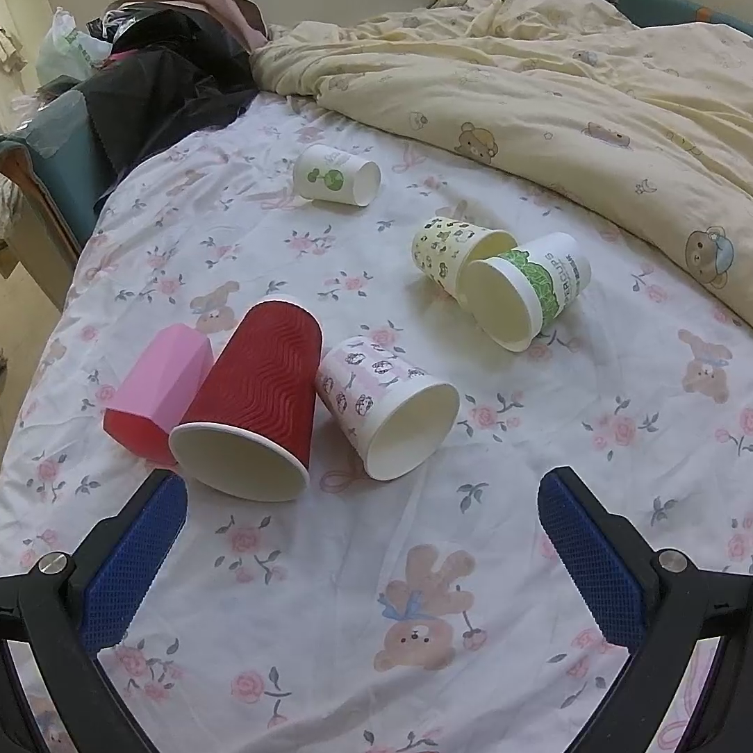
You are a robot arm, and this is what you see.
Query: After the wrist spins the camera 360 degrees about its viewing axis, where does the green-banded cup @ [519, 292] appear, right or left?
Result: Right.
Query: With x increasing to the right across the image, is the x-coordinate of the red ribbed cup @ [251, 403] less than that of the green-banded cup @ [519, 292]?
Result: Yes.
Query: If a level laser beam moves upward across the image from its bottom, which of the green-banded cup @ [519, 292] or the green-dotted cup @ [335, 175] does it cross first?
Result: The green-banded cup.
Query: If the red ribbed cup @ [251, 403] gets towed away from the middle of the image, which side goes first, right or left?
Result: Left.
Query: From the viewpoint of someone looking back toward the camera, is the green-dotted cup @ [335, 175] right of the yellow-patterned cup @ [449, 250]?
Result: Yes.
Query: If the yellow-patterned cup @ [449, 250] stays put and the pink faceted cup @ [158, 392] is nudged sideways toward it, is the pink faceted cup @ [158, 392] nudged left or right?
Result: Right.
